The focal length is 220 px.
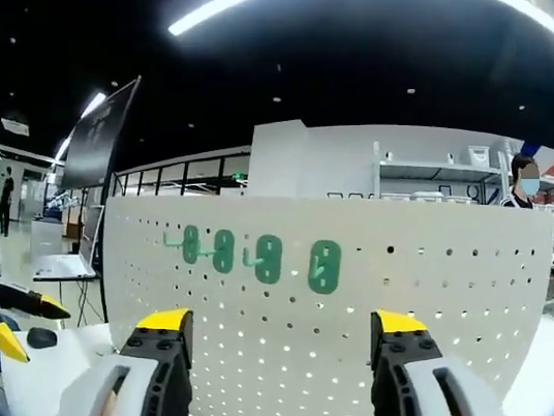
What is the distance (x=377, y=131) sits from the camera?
2549 millimetres

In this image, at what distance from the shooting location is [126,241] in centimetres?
31.3

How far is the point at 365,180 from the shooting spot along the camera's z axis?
8.321 ft

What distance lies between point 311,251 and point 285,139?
2.902 meters

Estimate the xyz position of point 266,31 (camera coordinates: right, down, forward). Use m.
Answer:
(-0.101, -1.612, 1.515)

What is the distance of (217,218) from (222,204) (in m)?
0.016

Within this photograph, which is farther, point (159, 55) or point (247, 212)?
point (159, 55)

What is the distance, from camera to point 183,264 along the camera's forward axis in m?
0.241

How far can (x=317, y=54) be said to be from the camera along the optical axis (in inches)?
68.13

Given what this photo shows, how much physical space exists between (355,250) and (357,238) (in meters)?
0.010

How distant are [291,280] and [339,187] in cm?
260.5

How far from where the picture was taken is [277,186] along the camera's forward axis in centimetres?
282.5

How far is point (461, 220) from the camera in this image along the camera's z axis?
0.420 ft

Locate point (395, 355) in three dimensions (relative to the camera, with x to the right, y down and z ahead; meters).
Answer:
(0.043, 0.053, 0.057)

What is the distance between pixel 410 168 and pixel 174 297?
2278 mm

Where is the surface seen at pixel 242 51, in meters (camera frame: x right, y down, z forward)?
(-0.352, -1.589, 1.781)

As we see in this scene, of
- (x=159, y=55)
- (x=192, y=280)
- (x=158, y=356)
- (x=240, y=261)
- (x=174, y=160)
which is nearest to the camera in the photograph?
(x=158, y=356)

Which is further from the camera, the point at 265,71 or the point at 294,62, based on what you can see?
the point at 265,71

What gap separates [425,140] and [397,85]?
0.854 m

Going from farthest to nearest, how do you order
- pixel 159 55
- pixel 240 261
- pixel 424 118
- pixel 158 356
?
pixel 424 118
pixel 159 55
pixel 240 261
pixel 158 356

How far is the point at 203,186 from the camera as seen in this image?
4.176 m

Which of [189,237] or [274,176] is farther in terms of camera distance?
[274,176]

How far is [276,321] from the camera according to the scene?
0.602 feet
